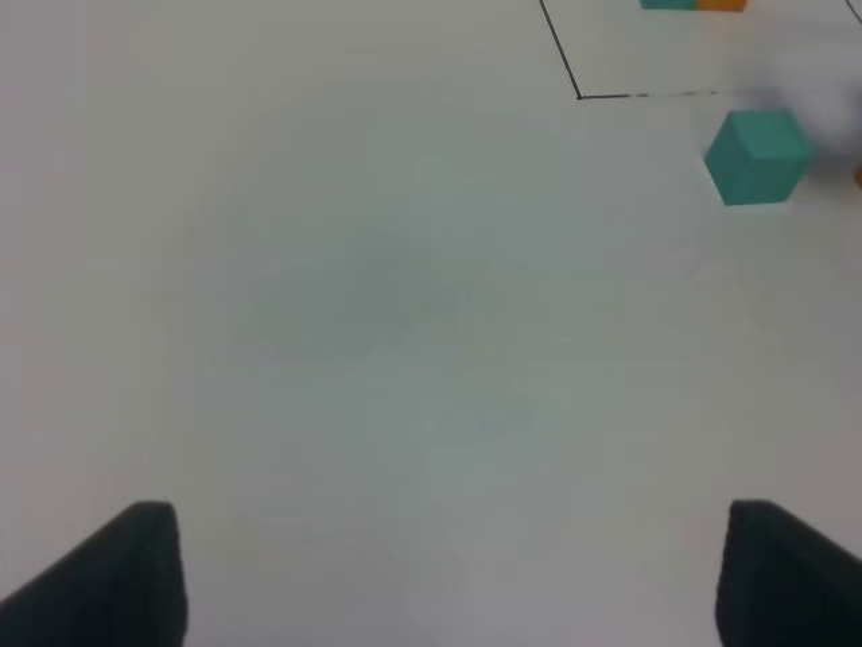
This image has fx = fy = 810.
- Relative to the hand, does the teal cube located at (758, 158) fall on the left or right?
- Right.
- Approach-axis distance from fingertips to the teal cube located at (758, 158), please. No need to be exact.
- Approximately 14 inches.
